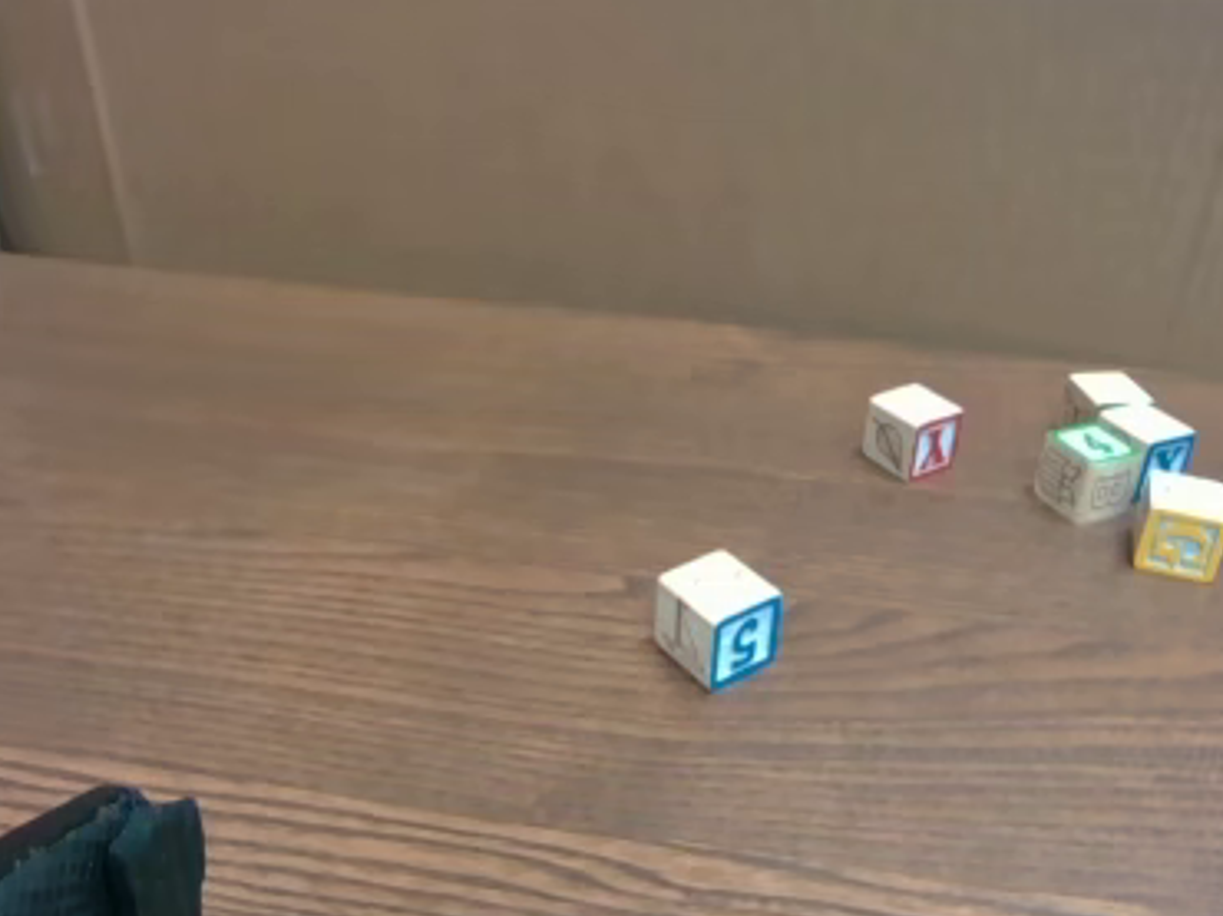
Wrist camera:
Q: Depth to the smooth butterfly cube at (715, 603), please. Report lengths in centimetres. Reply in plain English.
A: The depth of the smooth butterfly cube at (715, 603) is 34.9 centimetres.
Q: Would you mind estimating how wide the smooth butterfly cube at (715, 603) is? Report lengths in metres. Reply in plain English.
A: To fit around the smooth butterfly cube at (715, 603), the fingers should spread 0.045 metres.
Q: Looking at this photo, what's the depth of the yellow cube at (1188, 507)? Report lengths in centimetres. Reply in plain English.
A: From the lens, the yellow cube at (1188, 507) is about 41.5 centimetres away.
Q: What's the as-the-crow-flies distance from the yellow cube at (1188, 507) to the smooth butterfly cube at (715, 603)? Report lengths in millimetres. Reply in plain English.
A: The yellow cube at (1188, 507) and the smooth butterfly cube at (715, 603) are 198 millimetres apart.
